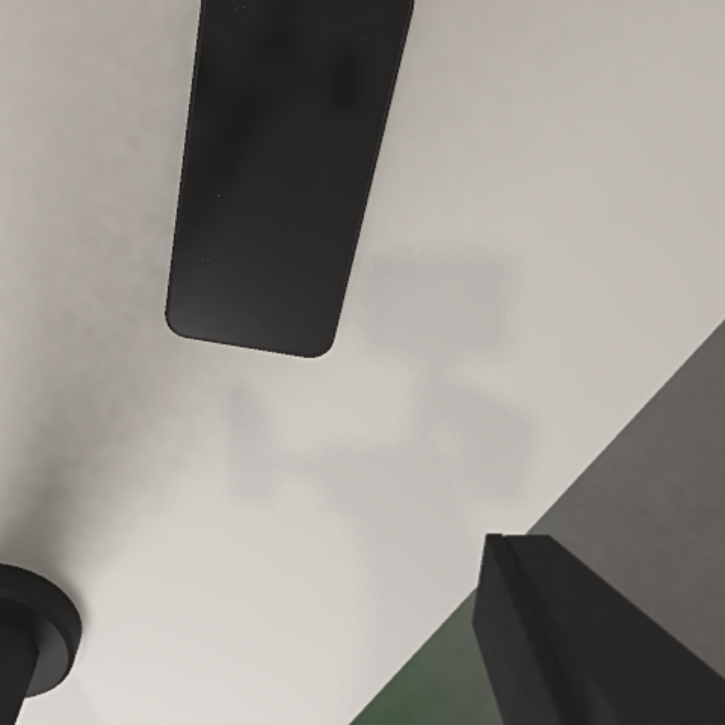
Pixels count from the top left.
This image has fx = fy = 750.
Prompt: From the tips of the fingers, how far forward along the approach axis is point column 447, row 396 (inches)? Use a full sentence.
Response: Along the gripper's pointing direction, point column 447, row 396 lies ahead of the fingertips by 9.0 in.

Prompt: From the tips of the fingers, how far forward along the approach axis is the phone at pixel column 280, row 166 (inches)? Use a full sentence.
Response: Along the gripper's pointing direction, the phone at pixel column 280, row 166 lies ahead of the fingertips by 8.6 in.

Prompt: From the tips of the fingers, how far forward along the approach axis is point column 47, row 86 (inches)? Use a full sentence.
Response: Along the gripper's pointing direction, point column 47, row 86 lies ahead of the fingertips by 8.9 in.

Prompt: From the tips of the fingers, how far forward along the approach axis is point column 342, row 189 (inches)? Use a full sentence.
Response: Along the gripper's pointing direction, point column 342, row 189 lies ahead of the fingertips by 8.6 in.

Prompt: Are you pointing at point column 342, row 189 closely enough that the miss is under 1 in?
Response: Nope

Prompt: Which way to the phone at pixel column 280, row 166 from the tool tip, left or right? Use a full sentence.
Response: Relative to the end effector, the phone at pixel column 280, row 166 falls on the right.

